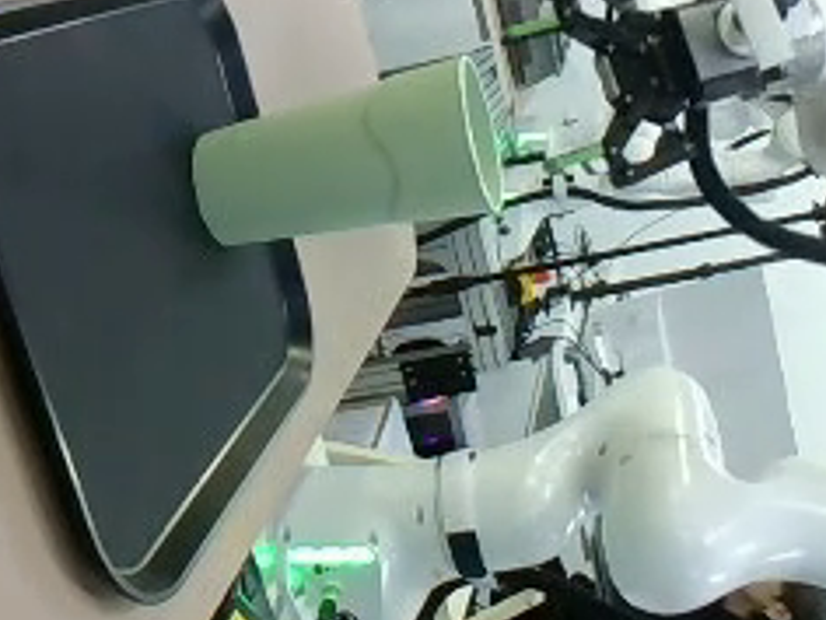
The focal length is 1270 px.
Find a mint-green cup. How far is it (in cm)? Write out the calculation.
Position in the image: (404, 148)
Edges: (336, 101), (354, 226)
Apparent size = √((354 - 336)² + (226 - 101)²) = 126 px
Actual size ≈ 6.7 cm
Depth = focal length · actual size / apparent size = 1270 · 6.7 / 126 = 67.5 cm
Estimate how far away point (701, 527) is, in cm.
98.9
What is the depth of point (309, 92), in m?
0.932
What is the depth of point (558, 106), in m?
2.905
